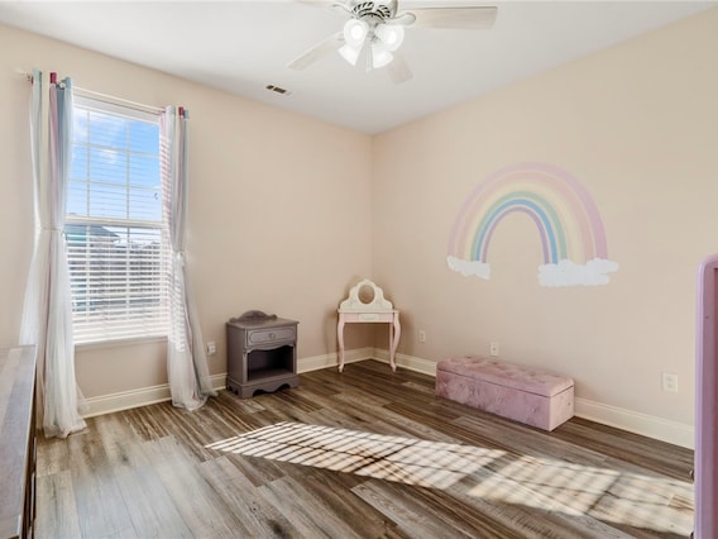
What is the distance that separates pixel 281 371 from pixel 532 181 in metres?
2.85

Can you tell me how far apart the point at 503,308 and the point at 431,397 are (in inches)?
41.0

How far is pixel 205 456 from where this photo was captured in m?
2.27

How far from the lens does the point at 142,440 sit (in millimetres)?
2432

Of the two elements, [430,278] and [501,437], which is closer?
[501,437]

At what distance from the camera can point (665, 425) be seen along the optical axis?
8.58ft

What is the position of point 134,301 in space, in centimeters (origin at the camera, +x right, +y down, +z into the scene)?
(-183, 26, 299)

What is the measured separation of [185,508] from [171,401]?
1501 mm

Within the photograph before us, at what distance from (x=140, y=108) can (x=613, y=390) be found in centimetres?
426

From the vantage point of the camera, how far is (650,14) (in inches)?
97.5

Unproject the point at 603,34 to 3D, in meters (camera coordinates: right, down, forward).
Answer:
(1.69, -1.62, 2.68)

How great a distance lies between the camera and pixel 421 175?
4169 millimetres

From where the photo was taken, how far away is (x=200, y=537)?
160 cm

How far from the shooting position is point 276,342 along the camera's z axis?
343cm

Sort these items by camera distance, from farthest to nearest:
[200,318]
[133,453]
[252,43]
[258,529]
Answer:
1. [200,318]
2. [252,43]
3. [133,453]
4. [258,529]

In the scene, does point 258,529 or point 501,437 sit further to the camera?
point 501,437

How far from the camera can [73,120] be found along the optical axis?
2.69 metres

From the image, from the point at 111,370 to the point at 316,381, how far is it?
1795mm

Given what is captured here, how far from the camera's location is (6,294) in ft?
8.07

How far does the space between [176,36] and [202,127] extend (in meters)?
0.83

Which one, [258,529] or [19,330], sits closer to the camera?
[258,529]

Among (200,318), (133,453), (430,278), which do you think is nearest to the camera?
(133,453)

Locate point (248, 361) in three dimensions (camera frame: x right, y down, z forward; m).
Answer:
(-1.10, 0.91, 3.68)
